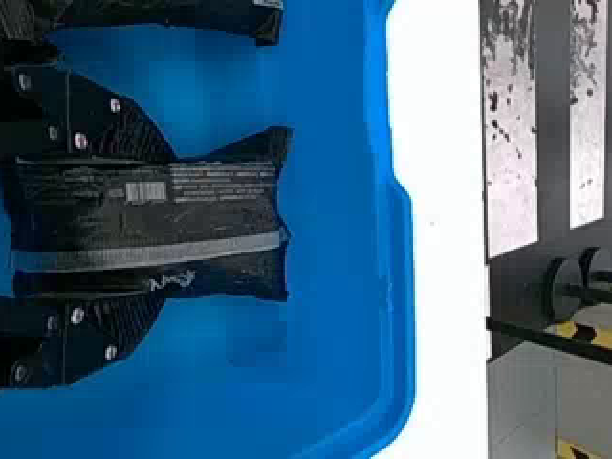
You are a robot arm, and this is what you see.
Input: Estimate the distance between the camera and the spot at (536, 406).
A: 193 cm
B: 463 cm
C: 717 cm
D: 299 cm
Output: A: 193 cm
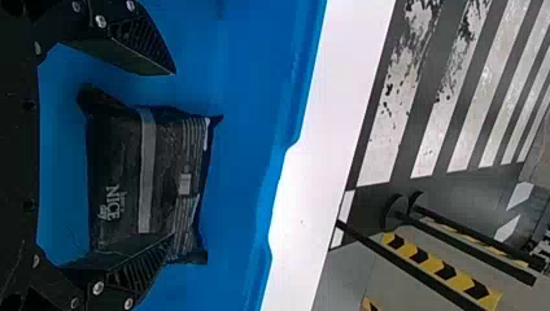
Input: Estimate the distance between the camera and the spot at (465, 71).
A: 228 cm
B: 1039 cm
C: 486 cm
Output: A: 228 cm
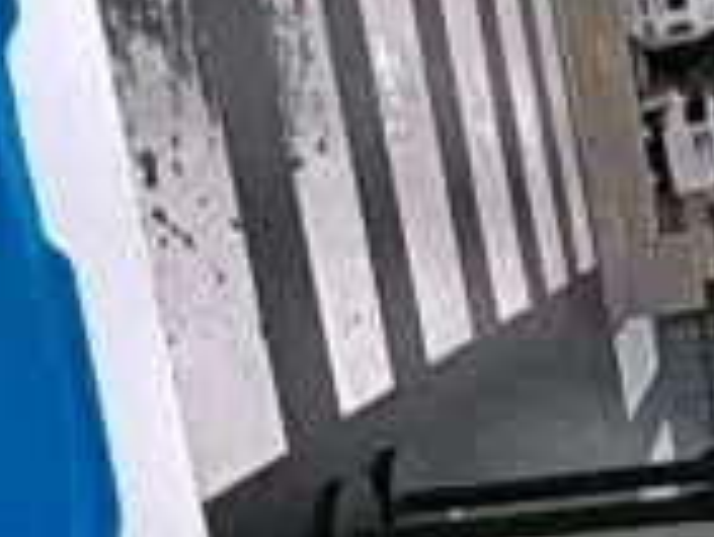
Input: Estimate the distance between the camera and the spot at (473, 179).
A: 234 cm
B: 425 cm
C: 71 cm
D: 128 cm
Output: B: 425 cm
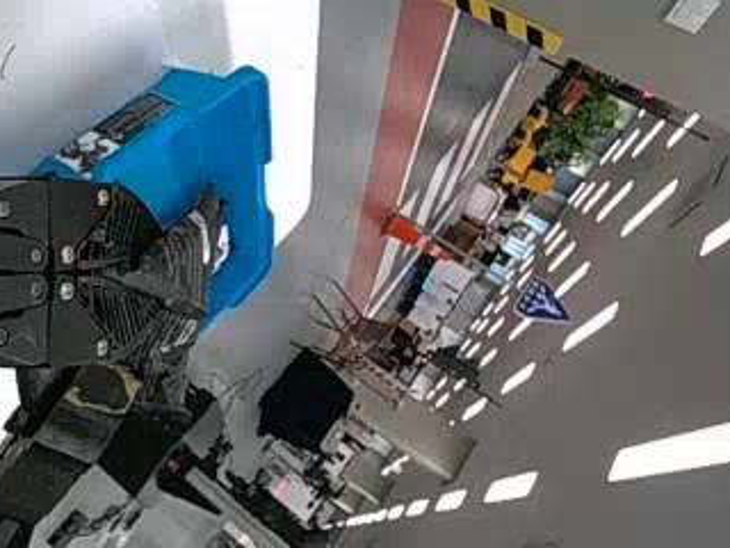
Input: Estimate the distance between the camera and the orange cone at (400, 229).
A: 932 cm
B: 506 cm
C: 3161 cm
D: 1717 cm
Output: B: 506 cm
